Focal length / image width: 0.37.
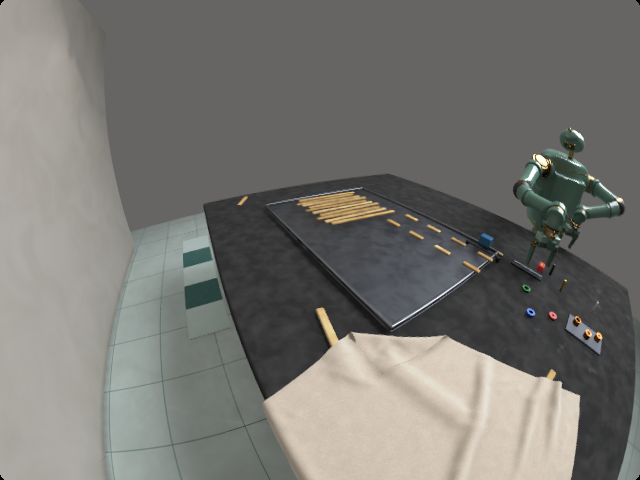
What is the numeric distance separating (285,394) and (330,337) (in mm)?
164

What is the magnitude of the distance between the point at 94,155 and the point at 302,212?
80.95 inches

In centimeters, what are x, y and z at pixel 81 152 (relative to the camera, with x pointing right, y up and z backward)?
(-188.8, 69.3, -112.2)

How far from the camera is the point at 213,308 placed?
1.553 metres

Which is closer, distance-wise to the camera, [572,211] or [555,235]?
[555,235]

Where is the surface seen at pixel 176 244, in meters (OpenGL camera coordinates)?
(-1.628, -0.051, -2.380)

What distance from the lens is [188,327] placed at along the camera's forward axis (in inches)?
54.06

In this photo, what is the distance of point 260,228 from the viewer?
3.295ft

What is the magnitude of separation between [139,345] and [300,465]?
5.036ft

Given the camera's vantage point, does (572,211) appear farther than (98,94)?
No

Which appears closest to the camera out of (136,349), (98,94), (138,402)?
(138,402)

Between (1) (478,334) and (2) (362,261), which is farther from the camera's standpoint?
(2) (362,261)

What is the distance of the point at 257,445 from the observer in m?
0.769

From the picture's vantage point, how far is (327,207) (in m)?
1.130

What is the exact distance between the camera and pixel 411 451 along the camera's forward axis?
26.6 cm

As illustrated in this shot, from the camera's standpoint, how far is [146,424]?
0.731 metres

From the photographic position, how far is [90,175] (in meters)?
1.301

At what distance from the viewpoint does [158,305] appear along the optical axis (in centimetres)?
153.0

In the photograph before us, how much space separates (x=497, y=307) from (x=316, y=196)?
1046mm

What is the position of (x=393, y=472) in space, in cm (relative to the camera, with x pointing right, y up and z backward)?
(11.6, -36.7, -23.7)

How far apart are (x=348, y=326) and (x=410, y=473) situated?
0.357 m

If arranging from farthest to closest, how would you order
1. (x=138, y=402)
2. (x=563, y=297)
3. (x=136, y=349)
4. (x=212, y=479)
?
(x=136, y=349)
(x=138, y=402)
(x=212, y=479)
(x=563, y=297)

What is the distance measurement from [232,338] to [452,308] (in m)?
1.265
